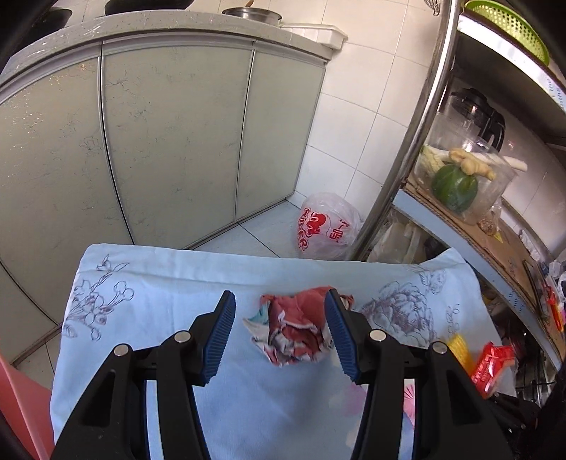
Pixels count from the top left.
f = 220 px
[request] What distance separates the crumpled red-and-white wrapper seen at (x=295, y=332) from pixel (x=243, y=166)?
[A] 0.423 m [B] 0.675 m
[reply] B
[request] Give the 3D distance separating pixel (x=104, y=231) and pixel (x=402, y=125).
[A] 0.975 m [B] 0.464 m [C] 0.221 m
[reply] A
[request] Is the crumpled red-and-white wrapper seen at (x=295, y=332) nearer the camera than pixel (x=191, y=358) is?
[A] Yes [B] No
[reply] B
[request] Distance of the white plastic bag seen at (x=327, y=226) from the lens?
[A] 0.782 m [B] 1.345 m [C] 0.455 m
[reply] A
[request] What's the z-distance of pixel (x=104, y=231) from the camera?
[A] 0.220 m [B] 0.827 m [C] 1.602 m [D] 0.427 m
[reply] D
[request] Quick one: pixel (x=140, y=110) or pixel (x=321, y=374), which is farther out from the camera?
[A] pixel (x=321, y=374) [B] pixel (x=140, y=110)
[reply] B
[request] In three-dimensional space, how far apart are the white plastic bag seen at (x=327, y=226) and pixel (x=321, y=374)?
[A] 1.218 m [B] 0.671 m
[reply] B
